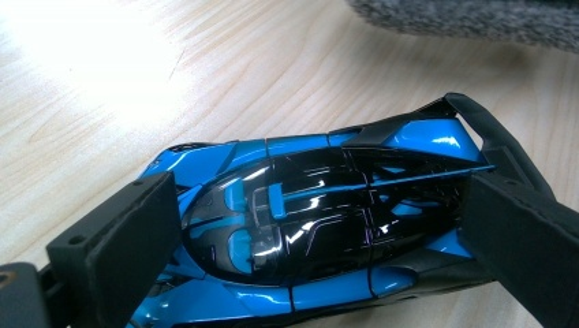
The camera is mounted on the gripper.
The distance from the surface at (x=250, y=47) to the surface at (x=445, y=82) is 11.7 cm.
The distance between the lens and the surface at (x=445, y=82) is 17.0 cm.
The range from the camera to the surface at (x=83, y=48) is 17.5 cm.
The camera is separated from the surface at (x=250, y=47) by 18.0 cm.
